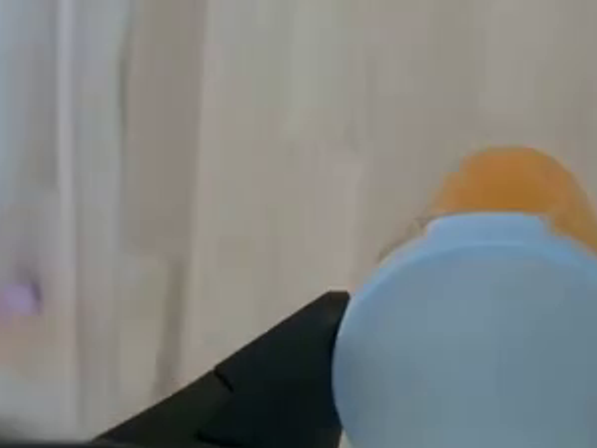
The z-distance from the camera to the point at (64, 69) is 0.382 metres.
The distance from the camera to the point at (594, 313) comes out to 0.075 metres.
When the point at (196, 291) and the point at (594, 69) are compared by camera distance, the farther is the point at (196, 291).
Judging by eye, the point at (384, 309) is 0.085 metres from the camera.
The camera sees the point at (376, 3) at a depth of 0.283 metres.
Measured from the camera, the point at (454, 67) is 0.270 metres away.
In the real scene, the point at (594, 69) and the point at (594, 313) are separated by 0.198 metres, point to point.
